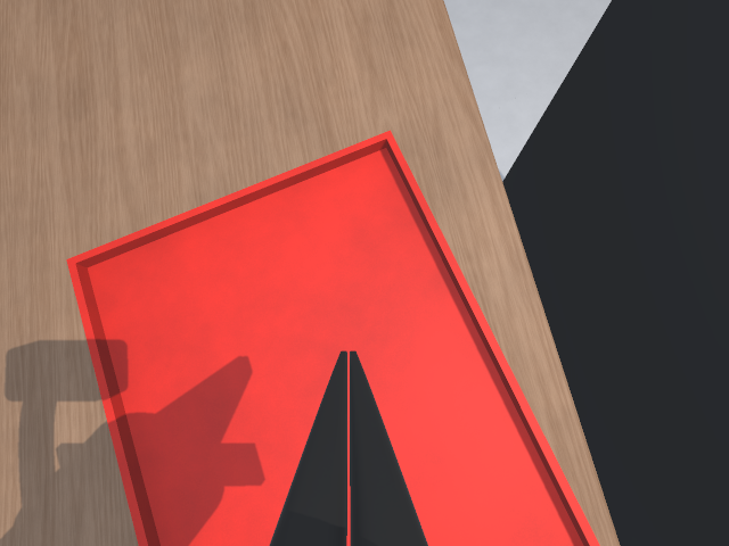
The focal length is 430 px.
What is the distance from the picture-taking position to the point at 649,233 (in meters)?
0.685

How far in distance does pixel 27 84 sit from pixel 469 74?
1.289m

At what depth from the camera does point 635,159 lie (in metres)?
0.683

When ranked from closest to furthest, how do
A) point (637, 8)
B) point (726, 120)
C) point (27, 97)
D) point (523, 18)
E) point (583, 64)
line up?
point (27, 97), point (726, 120), point (637, 8), point (583, 64), point (523, 18)

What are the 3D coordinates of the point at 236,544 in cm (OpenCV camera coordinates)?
(-7.1, 15.1, 23.9)

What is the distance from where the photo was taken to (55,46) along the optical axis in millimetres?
333

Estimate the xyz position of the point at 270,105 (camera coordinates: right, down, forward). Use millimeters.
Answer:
(-68, -122, 313)

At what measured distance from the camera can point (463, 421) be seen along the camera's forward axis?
251 millimetres

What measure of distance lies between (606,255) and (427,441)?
0.719m

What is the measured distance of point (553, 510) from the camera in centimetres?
23.7

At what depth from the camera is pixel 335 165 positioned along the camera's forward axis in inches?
11.47

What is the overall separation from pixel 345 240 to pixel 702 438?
28.23 inches

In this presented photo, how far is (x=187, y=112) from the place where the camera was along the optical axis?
31.4 centimetres

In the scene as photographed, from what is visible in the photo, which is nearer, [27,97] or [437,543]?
[437,543]

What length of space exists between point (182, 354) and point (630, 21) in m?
0.750

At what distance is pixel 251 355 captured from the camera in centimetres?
26.5

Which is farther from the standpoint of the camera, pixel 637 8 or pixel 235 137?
pixel 637 8
